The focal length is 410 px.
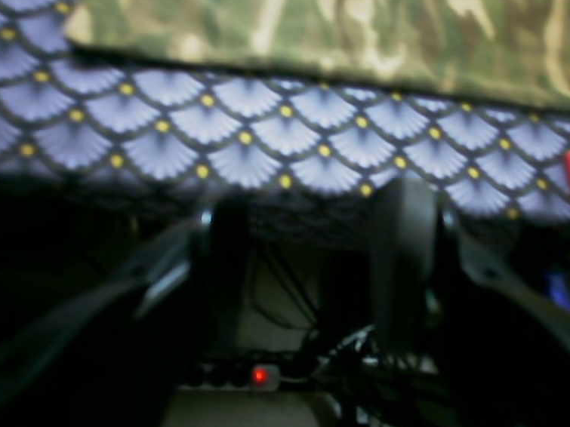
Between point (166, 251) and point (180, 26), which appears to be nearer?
point (166, 251)

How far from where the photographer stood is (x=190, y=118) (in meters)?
0.20

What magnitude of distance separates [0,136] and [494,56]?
0.840 ft

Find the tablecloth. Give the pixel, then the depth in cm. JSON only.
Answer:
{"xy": [244, 133], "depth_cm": 20.5}

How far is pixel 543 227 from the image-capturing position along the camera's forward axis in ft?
0.69

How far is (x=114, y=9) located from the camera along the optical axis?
220 millimetres

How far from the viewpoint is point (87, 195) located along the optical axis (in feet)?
0.66

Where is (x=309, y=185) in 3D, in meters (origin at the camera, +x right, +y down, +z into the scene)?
(0.012, -0.013, 0.200)

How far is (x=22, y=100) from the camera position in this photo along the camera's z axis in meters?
0.21

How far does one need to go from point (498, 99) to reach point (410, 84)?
0.165 ft

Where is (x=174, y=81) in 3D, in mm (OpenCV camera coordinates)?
(-54, -65, 211)

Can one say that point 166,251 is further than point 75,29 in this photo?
No

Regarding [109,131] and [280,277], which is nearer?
[109,131]

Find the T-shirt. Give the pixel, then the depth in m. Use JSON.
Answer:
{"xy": [426, 20], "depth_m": 0.234}

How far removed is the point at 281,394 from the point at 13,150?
0.80 m

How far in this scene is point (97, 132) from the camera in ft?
0.66

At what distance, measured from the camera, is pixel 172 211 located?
0.685 feet

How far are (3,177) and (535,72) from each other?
279 mm

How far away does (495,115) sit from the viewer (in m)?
0.22
